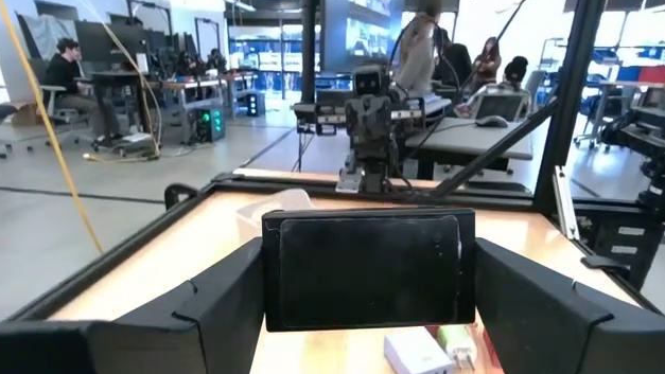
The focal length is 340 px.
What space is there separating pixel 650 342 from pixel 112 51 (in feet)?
17.483

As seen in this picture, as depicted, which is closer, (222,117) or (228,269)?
(228,269)

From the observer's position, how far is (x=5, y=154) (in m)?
4.131

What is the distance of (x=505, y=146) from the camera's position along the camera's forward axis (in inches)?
29.28

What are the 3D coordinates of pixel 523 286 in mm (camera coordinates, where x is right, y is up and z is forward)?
(42, -22, 74)

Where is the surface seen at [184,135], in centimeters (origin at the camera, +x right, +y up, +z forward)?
(-208.3, 72.9, 482.4)

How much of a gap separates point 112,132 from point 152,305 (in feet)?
17.531

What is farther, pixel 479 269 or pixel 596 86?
pixel 596 86

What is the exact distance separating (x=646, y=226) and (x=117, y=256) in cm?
101.2

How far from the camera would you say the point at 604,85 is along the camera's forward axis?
4541mm

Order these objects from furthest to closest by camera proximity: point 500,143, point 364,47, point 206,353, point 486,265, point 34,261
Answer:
point 34,261 → point 364,47 → point 500,143 → point 486,265 → point 206,353

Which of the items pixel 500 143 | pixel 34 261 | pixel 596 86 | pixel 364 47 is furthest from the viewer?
pixel 596 86

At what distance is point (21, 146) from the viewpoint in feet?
14.498

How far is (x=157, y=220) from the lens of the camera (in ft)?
2.082

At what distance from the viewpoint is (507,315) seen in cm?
8.0

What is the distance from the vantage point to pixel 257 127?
5.554 meters

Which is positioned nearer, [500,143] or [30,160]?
[500,143]

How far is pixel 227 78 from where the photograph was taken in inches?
205.46

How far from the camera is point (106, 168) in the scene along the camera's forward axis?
151.41 inches

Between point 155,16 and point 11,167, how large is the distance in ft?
8.744

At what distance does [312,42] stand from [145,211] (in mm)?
2309

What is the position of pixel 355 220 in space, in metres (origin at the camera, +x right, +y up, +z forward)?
(0.007, -0.010, 0.097)

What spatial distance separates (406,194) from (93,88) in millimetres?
4864
